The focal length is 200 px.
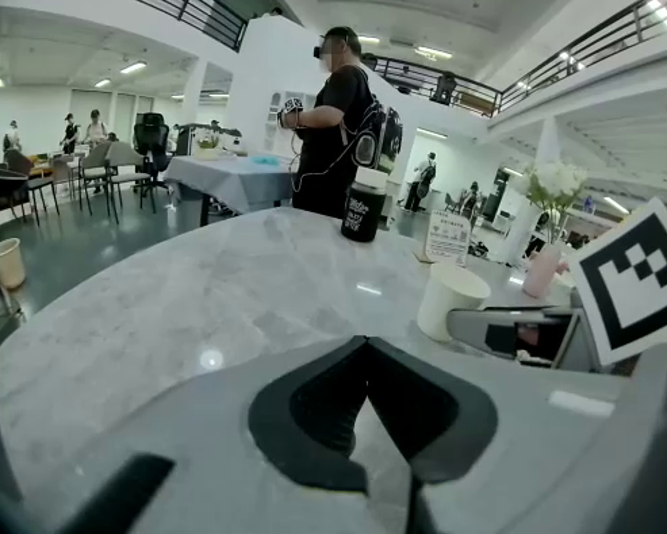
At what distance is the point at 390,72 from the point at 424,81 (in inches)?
32.19

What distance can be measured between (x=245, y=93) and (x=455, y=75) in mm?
4520

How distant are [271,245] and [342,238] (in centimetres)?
15.5

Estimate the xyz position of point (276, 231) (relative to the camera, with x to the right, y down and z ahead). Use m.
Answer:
(-0.114, -0.068, 0.403)

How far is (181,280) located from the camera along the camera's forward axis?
0.747 ft

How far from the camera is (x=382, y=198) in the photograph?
40.1 cm

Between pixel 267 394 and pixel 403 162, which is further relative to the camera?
pixel 403 162

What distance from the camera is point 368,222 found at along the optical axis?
41.3cm

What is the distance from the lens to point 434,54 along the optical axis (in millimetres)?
3081

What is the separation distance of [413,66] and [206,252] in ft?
18.377

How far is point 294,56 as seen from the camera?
2378mm

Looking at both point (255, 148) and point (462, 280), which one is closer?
point (462, 280)

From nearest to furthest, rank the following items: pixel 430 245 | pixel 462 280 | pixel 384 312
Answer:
pixel 462 280
pixel 384 312
pixel 430 245

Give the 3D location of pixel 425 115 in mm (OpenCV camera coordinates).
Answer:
(1942, -3302, 3413)

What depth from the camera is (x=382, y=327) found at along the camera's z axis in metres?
0.225

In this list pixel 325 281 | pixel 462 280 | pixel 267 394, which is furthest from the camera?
pixel 325 281

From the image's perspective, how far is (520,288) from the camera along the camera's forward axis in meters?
0.362

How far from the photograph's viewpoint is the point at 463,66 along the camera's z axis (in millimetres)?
3008

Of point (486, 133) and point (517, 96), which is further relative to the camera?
point (486, 133)

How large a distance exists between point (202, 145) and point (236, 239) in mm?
1134

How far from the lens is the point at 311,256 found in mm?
344

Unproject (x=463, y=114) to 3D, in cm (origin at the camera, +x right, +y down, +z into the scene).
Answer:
(278.9, -333.1, 314.1)

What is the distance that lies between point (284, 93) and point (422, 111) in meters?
2.927
